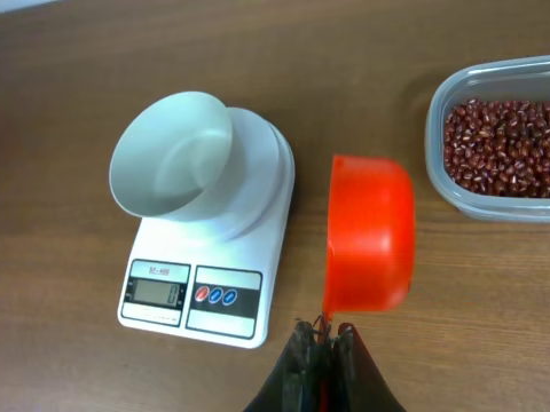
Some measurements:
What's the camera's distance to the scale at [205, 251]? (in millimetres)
338
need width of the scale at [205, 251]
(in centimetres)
13.9
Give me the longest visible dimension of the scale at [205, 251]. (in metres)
0.210
